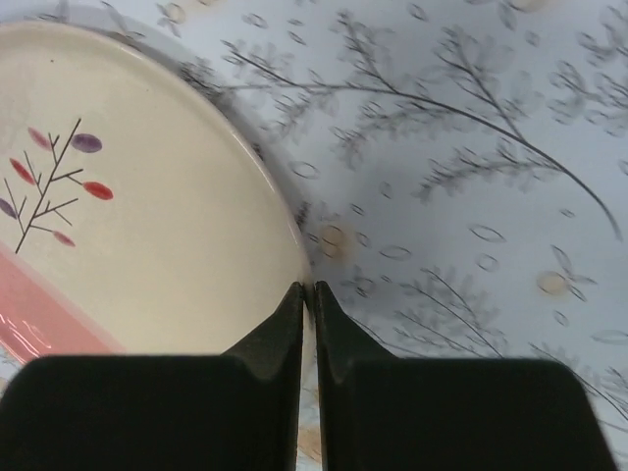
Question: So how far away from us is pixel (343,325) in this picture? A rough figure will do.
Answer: roughly 10 centimetres

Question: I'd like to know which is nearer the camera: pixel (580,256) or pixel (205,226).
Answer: pixel (580,256)

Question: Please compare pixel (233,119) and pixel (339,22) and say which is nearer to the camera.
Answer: pixel (339,22)

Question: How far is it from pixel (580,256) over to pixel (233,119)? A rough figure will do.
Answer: roughly 13 centimetres

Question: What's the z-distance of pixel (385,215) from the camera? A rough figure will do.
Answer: roughly 14 centimetres

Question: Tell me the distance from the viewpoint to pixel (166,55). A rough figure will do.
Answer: roughly 14 centimetres

